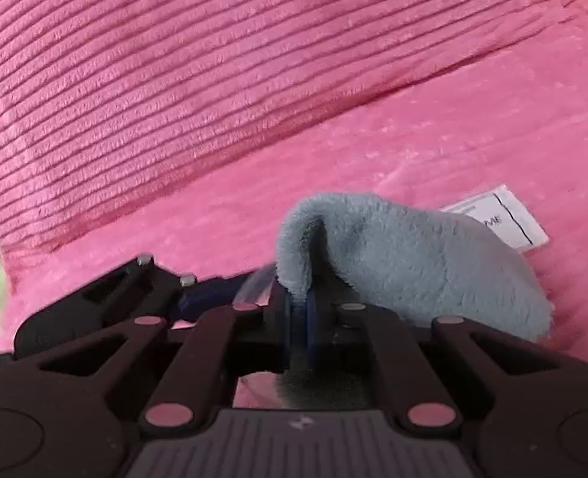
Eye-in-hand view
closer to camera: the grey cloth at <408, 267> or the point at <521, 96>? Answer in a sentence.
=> The grey cloth at <408, 267> is closest.
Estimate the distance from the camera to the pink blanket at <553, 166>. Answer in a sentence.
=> The camera is 27.2 centimeters from the pink blanket at <553, 166>.
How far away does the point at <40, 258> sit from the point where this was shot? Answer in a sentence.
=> It's about 54.6 centimeters away.
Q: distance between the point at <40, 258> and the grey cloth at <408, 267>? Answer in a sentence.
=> I'd say 57.0 centimeters.
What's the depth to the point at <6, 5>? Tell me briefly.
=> Looks like 39.6 centimeters.
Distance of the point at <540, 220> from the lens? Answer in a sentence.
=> It's roughly 24.5 centimeters from the lens.
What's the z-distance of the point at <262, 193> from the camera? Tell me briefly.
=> Maybe 42.0 centimeters.
